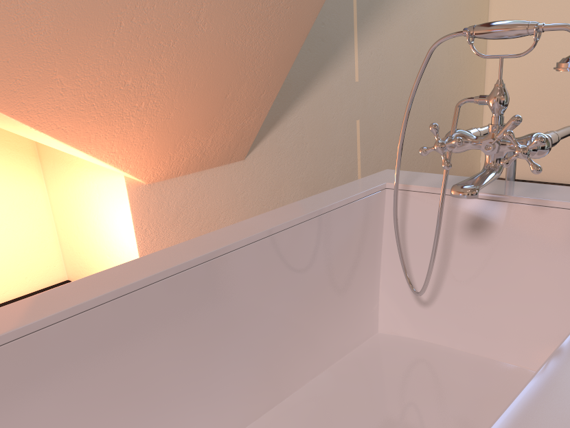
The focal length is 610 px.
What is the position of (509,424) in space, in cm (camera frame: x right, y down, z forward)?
(21, 20, 56)

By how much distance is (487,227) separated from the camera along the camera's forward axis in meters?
1.39

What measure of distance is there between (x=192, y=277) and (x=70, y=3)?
0.75 m

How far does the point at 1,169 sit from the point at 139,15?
1.08 metres

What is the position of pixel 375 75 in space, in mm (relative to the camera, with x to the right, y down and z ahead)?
(474, -716, 3213)

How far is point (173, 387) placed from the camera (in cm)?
107

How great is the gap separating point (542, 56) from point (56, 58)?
11.1 ft

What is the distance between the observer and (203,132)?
2182 millimetres

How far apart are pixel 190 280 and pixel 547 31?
364cm

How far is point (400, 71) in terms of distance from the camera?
339 centimetres

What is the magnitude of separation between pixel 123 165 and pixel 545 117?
10.1 ft

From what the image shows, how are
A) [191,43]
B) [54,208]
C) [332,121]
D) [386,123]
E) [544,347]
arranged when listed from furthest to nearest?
[386,123], [332,121], [54,208], [191,43], [544,347]

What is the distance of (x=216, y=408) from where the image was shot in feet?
3.76

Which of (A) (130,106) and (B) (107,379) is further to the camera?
(A) (130,106)

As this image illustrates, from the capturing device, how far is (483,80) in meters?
4.25

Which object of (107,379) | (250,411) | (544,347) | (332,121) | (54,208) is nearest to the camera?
(107,379)

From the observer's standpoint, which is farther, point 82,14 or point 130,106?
point 130,106

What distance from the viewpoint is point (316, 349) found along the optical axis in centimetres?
137

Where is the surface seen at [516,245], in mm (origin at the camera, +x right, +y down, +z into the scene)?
(514, 70, 1344)

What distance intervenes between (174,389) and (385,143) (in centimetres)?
253

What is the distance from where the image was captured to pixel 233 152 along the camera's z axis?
7.99 ft

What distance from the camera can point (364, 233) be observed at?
1491 millimetres

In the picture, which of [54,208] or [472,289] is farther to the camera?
[54,208]
